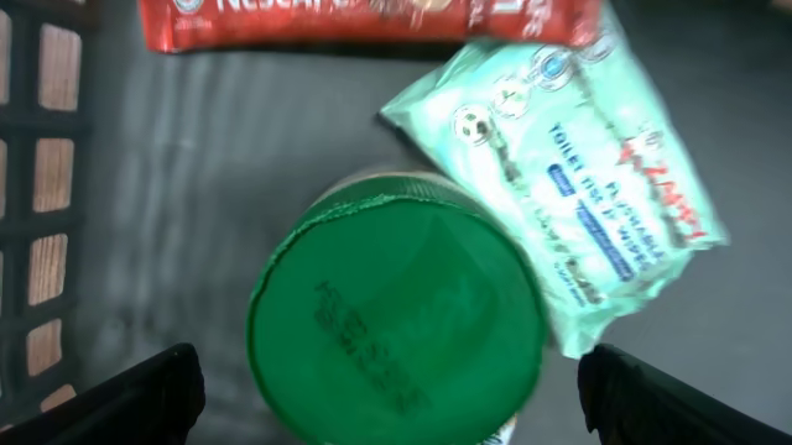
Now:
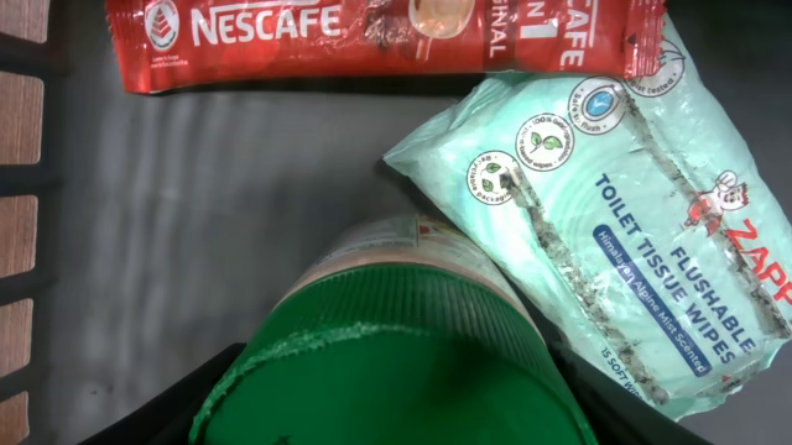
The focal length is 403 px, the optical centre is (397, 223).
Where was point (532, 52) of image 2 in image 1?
[502, 24]
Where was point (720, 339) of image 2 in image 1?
[641, 252]
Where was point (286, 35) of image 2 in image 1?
[302, 3]
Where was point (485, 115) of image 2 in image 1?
[464, 75]
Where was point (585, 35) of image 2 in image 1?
[543, 11]
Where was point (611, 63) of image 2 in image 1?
[562, 34]
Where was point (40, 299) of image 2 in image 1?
[72, 236]
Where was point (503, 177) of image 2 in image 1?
[478, 124]
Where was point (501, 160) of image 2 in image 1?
[477, 111]
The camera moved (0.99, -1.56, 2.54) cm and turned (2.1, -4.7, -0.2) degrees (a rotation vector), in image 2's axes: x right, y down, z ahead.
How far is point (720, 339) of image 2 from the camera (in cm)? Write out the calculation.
Match in image 1: (641, 252)
Lens distortion: small
With the camera's turn undone = (641, 252) rotated by (-2.1, 4.7, 0.2) degrees = (689, 270)
Parallax in y = 270 − 339 = -69 px
Pixels from centre = 270 − 223 = 47 px
Depth = (focal length × move down − pixels from centre × move ahead) ÷ parallax = (403 × (-1.56) − 47 × 2.54) ÷ (-69) = (-628.68 − 119.38) ÷ (-69) = -748.06 ÷ (-69) = 10.8 cm
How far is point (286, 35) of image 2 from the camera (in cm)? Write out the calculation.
Match in image 1: (302, 3)
Lens distortion: small
With the camera's turn undone = (302, 3) rotated by (-2.1, 4.7, 0.2) degrees = (338, 25)
Parallax in x = 338 − 286 = 52 px
Pixels from centre = 338 − 397 = -59 px
Depth = (focal length × move right − pixels from centre × move ahead) ÷ parallax = (403 × 0.99 − (-59) × 2.54) ÷ 52 = (398.97 − (-149.86)) ÷ 52 = 548.83 ÷ 52 = 10.6 cm
